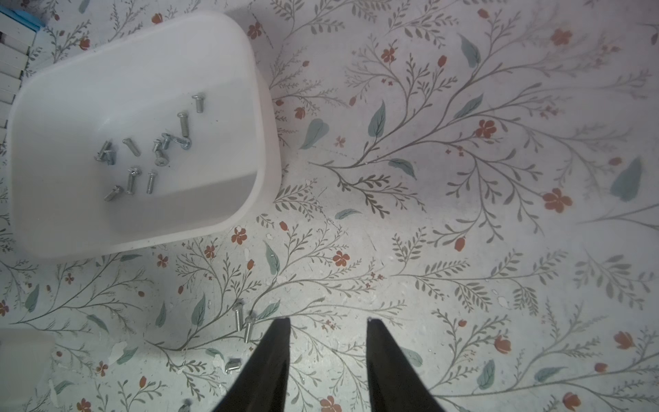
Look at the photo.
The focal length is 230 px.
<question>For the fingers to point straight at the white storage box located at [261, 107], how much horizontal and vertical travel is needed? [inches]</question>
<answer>1.9 in to the left and 2.8 in up</answer>
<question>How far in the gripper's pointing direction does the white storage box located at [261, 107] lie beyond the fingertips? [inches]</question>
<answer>Approx. 4.5 in</answer>
